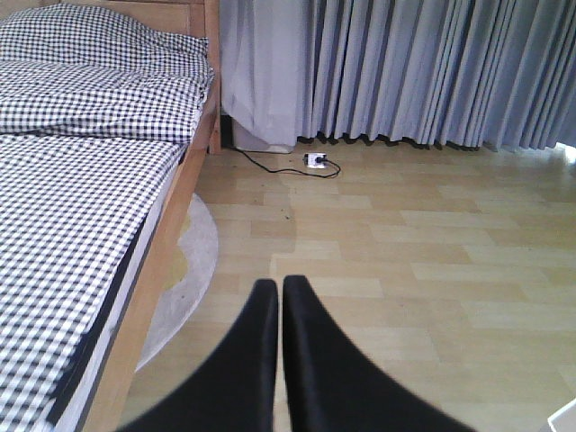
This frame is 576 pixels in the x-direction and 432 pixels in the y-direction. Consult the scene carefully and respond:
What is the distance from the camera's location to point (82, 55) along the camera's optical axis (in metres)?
1.825

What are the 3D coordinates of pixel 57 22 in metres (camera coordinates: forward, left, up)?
(1.853, 0.914, 0.718)

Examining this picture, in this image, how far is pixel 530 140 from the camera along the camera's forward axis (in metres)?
2.607

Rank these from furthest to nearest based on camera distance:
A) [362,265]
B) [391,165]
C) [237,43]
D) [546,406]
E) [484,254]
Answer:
[391,165] > [237,43] > [484,254] > [362,265] > [546,406]

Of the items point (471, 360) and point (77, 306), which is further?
point (471, 360)

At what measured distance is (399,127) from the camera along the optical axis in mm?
2574

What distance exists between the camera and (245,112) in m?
2.114

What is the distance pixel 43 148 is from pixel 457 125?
2180mm

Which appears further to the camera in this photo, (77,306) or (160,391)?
(160,391)

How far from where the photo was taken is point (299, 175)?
209.7 centimetres

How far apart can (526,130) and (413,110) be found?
666 millimetres

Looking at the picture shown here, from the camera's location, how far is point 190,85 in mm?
1391

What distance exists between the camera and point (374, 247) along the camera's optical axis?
5.763 ft

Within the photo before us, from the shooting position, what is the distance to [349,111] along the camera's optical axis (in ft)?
8.250

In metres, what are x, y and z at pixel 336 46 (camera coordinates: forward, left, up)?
(2.354, -0.299, 0.792)

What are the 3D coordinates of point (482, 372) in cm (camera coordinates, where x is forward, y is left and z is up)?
(126.8, -57.1, -49.1)

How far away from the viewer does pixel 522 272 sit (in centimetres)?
167.8

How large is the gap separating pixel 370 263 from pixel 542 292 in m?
0.612

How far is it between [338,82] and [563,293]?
144.5 cm

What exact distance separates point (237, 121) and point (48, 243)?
1452 mm

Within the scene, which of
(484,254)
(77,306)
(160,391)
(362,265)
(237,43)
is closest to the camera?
(77,306)

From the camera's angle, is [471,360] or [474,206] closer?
[471,360]

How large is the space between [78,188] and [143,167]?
0.499 feet
